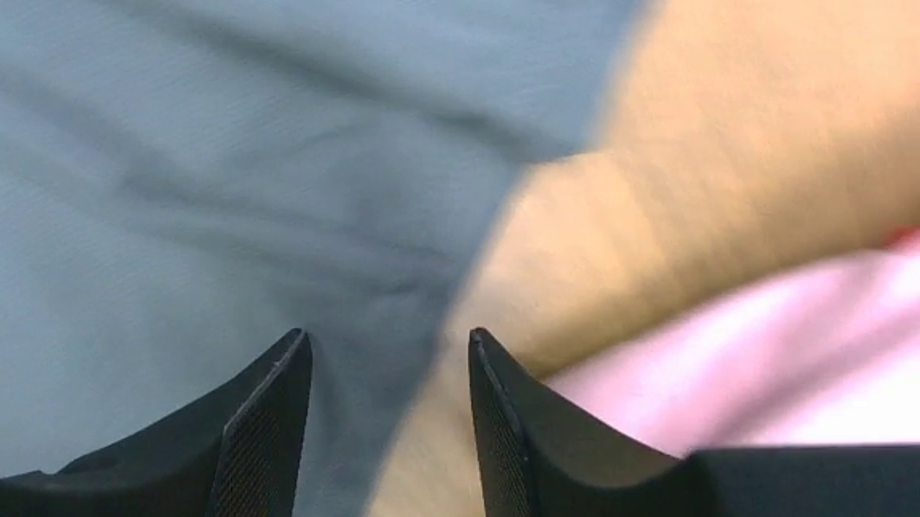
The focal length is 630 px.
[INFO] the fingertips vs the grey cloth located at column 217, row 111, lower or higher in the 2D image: Lower
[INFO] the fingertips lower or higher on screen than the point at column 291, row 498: Higher
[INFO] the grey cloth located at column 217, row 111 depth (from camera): 15 centimeters
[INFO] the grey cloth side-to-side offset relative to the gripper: Left: 4 centimeters
